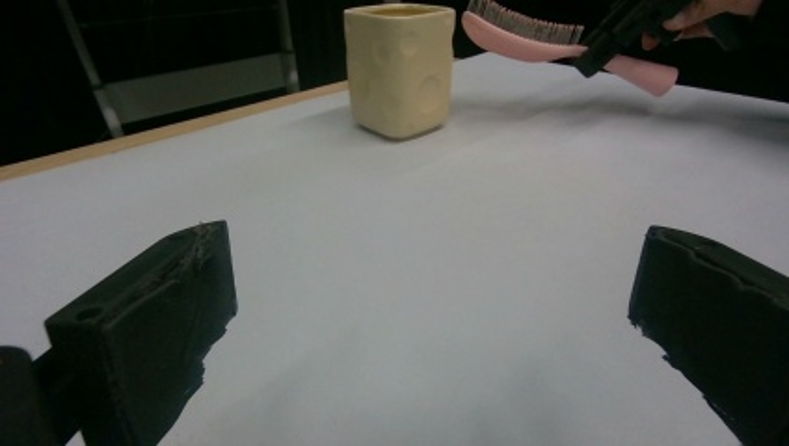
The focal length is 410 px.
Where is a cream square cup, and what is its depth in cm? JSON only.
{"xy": [399, 32], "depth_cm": 33.1}
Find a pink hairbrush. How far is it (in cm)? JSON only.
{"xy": [516, 36], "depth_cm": 39.5}
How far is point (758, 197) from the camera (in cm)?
30.1
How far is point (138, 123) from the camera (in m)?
1.56
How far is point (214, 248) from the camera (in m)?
0.08
